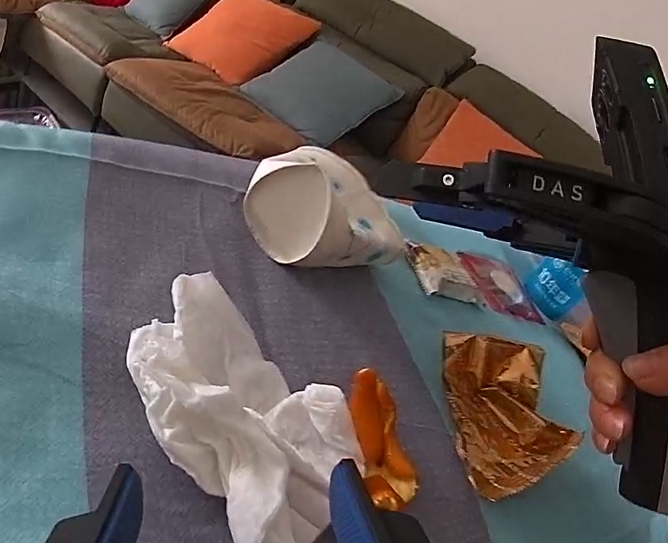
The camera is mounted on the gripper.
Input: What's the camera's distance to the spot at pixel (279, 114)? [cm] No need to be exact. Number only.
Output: 146
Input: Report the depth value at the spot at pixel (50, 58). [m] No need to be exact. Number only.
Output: 1.56
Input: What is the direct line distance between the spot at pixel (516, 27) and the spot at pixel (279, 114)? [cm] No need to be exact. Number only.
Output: 91
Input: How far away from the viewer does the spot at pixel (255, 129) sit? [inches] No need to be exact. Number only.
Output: 51
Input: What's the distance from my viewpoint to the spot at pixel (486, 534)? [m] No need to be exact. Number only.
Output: 0.19
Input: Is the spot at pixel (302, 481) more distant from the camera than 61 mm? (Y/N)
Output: Y.
